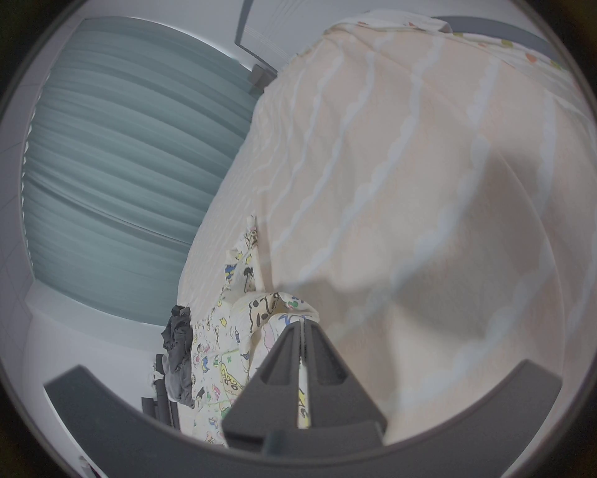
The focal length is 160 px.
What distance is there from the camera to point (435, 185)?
0.098 meters

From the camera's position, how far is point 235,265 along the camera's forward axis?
324 mm

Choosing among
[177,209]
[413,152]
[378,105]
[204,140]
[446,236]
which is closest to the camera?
[446,236]

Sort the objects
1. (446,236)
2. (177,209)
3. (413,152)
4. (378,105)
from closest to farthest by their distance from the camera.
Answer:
(446,236)
(413,152)
(378,105)
(177,209)

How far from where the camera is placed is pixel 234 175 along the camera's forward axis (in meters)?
0.736

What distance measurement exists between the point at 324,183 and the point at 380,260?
0.121 metres

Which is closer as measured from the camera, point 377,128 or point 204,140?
point 377,128

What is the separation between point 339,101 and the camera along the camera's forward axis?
0.174 metres

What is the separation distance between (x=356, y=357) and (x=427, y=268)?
3.53 inches

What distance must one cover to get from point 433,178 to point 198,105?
1.575m

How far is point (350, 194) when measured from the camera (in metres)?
0.164

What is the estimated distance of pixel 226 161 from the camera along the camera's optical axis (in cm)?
126.6

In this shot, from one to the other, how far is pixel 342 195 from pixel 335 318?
0.417ft

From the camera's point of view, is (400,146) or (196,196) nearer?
(400,146)

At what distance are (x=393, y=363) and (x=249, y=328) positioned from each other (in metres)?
0.140

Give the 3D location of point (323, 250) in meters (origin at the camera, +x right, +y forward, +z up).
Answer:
(0.029, 0.183, -0.013)

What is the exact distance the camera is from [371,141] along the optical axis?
0.146 m

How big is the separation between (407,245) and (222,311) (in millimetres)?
333

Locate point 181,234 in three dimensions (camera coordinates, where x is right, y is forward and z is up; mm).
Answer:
(-1173, 1401, 45)

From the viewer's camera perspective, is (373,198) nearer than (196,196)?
Yes

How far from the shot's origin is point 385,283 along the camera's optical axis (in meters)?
0.118

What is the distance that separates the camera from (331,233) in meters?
0.178

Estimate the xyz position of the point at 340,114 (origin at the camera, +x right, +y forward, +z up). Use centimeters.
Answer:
(5.5, 17.6, 16.3)
